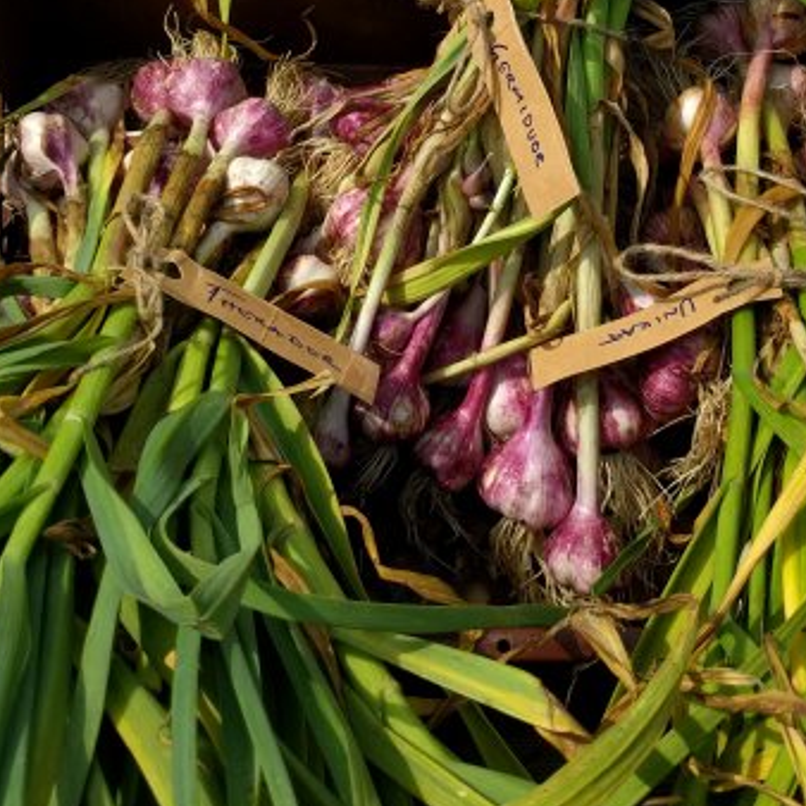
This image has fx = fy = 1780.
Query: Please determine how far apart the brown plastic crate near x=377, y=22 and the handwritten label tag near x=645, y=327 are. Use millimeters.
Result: Somewhere around 242 mm.
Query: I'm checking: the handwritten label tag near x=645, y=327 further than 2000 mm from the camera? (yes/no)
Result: No
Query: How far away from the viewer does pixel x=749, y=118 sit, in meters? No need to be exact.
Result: Looks like 0.76 m.
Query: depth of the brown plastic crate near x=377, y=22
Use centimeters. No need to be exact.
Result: It's 86 cm away.
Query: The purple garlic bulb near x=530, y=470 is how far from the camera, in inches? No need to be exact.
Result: The depth is 27 in.
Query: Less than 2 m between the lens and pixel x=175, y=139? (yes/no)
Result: Yes
